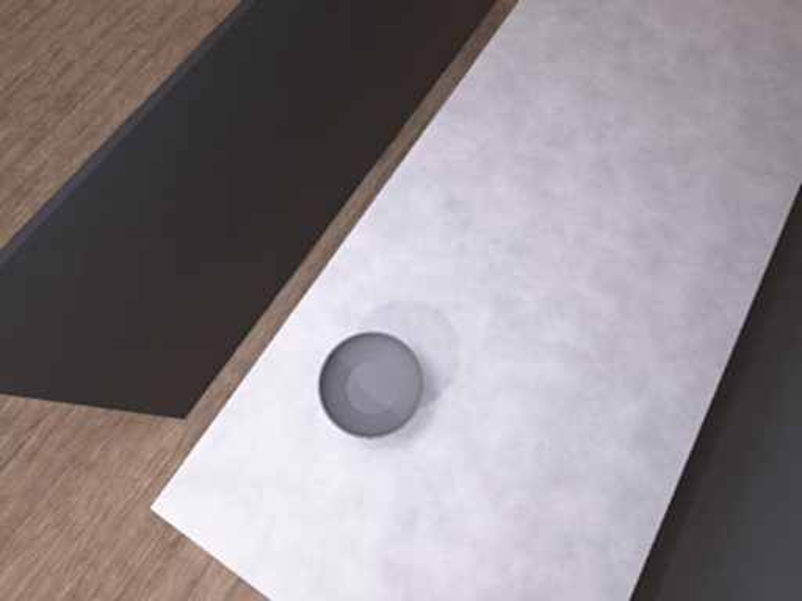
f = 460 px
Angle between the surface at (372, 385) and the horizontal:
0°
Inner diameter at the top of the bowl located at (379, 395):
15.2 cm
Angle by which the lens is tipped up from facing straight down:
18°
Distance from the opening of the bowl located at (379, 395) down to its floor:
4.2 cm
